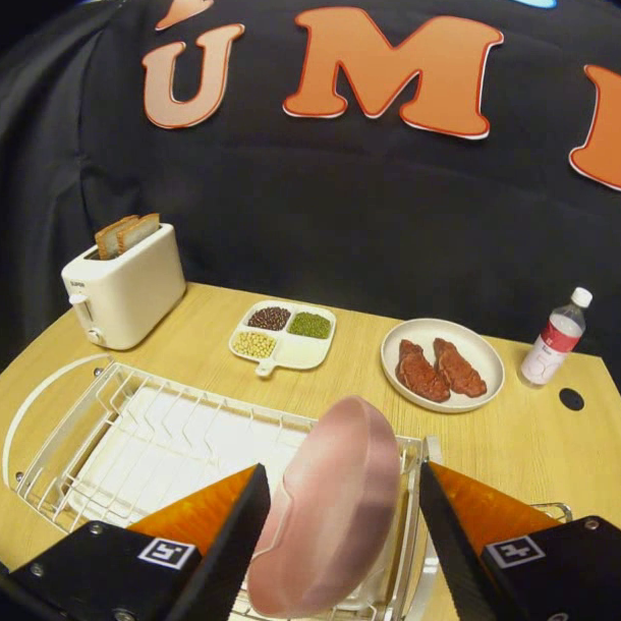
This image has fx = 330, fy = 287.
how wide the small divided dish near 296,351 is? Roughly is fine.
0.14 metres.
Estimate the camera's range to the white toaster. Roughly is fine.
0.38 metres.
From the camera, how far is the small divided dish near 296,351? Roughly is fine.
0.45 metres.
